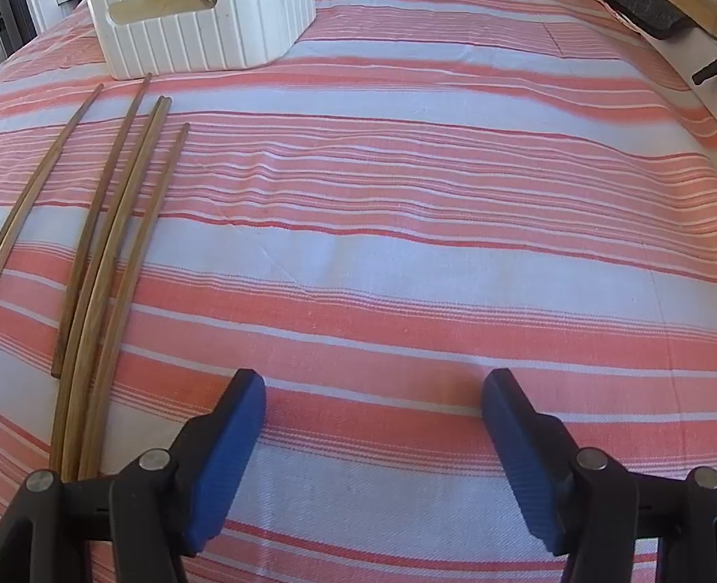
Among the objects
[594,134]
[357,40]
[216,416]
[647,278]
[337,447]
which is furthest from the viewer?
[357,40]

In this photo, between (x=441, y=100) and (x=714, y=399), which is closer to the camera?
(x=714, y=399)

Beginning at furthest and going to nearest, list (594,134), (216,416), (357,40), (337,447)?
(357,40) → (594,134) → (337,447) → (216,416)

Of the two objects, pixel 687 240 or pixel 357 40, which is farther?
pixel 357 40

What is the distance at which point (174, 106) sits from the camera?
0.744 ft

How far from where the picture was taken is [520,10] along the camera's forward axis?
31.1cm

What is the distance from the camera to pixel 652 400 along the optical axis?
4.39 inches

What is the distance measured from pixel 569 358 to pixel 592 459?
0.059 meters

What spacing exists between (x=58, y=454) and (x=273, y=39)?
0.267m

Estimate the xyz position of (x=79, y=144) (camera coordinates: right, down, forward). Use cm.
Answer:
(-17.9, -9.0, 21.4)

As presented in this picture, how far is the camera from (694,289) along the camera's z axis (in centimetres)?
13.3

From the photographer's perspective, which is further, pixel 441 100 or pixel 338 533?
pixel 441 100

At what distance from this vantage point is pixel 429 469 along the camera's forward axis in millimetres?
109

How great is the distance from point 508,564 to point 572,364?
6.6cm

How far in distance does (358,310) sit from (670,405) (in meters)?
0.113

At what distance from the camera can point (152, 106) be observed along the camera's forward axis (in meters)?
0.230

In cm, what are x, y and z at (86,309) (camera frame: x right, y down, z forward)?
(-10.8, 0.9, 14.2)

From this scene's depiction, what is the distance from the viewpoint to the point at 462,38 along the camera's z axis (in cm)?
26.3

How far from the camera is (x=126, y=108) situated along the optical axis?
0.766 ft

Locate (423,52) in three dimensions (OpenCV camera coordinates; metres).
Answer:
(0.044, -0.161, 0.250)

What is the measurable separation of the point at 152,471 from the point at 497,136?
0.198m

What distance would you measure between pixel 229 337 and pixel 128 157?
0.443ft

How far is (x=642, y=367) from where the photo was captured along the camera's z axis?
0.119 metres
